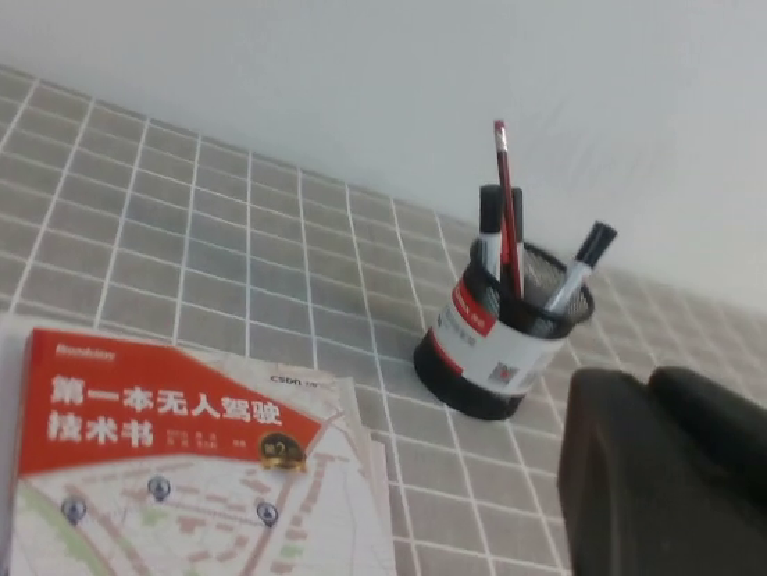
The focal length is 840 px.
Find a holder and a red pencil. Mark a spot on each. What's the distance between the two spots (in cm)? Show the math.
Holder: pixel (499, 341), depth ≈ 53.6 cm
Red pencil: pixel (509, 206), depth ≈ 54.5 cm
Offset in the image plane ≈ 8.7 cm
Depth offset = 54.5 - 53.6 = 0.9 cm
Distance = √(offset in the image plane² + depth offset²) = √(8.7² + 0.9²) = 8.7 cm
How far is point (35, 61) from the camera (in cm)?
71.0
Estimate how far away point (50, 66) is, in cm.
71.3
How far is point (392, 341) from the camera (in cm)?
59.7
